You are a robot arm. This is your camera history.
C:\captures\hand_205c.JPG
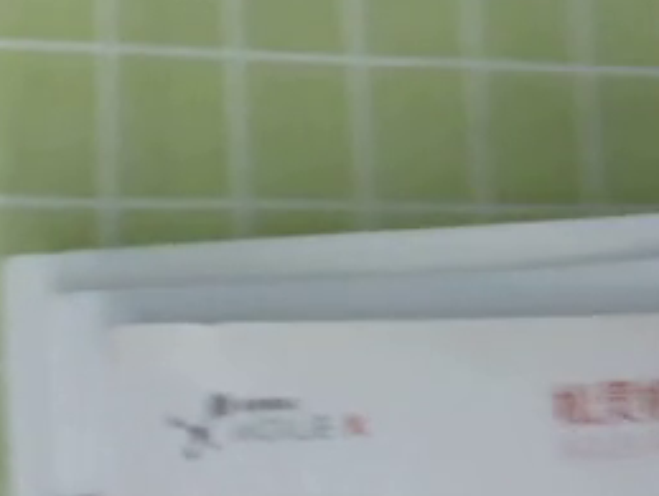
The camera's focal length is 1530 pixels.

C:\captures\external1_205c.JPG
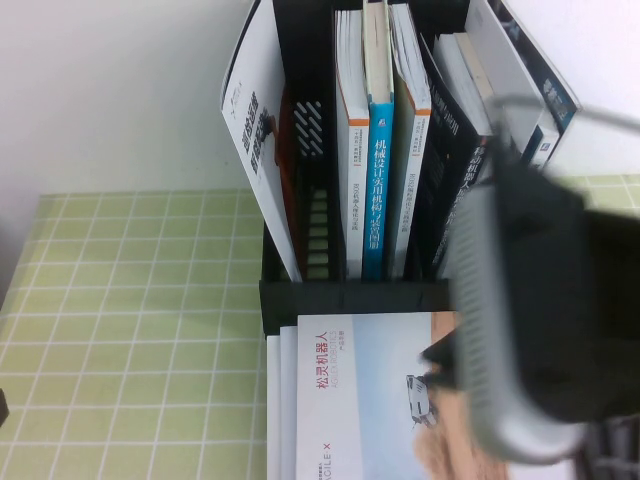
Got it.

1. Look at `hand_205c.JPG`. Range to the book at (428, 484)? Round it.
41cm.
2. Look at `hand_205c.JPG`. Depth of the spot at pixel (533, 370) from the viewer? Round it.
43cm.
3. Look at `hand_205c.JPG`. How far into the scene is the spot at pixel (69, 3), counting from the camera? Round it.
47cm.
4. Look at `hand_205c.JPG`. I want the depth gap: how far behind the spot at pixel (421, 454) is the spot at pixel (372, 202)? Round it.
7cm.
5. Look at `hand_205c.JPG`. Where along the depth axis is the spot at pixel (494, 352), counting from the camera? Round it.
43cm.
